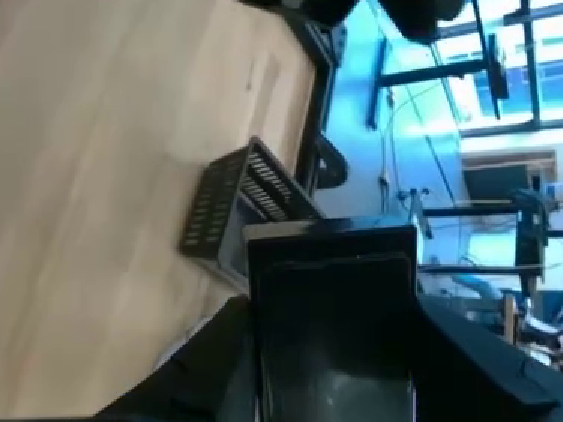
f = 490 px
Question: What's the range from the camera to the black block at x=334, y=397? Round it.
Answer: 10 centimetres.

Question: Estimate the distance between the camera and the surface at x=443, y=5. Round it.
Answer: 21 centimetres.

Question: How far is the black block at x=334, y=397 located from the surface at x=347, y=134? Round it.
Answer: 285 centimetres.

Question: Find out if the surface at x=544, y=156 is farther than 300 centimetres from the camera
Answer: Yes.

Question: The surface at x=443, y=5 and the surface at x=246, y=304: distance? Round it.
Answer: 18 centimetres.

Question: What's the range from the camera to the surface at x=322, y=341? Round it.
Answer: 10 centimetres.

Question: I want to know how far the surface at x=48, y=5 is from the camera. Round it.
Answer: 30 centimetres.

